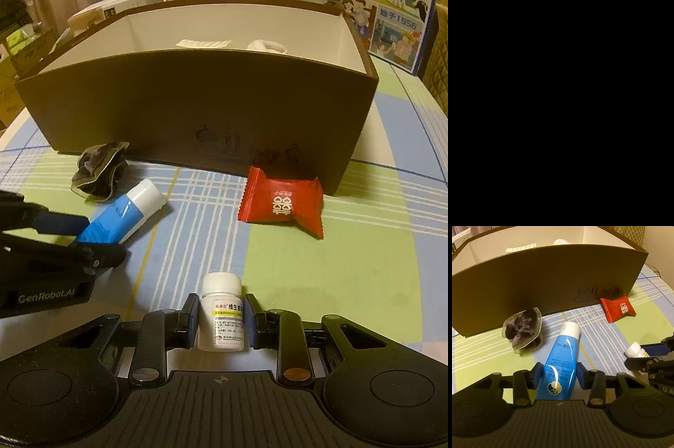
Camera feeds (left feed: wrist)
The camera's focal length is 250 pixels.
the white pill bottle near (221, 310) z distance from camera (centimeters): 12.8
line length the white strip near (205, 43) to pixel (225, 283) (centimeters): 35.6
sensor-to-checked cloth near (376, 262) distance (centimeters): 17.7
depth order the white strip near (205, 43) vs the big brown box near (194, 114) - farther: white strip
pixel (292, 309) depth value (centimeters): 16.6
